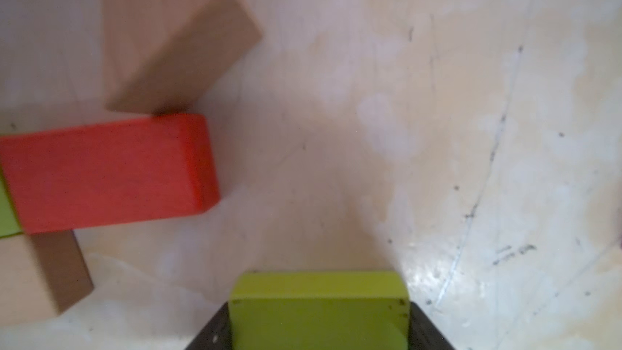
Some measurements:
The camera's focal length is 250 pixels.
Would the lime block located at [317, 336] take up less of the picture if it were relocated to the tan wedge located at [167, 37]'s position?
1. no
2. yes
1
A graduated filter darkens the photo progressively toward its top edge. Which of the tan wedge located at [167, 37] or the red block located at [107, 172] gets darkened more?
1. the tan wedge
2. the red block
1
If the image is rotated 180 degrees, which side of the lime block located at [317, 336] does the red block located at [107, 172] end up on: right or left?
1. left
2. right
2
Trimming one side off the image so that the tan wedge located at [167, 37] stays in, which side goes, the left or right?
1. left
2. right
2
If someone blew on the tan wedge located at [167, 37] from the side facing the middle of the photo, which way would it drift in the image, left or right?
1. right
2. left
2
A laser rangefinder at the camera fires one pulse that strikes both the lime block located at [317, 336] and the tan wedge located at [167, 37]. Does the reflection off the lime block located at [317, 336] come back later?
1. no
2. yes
2
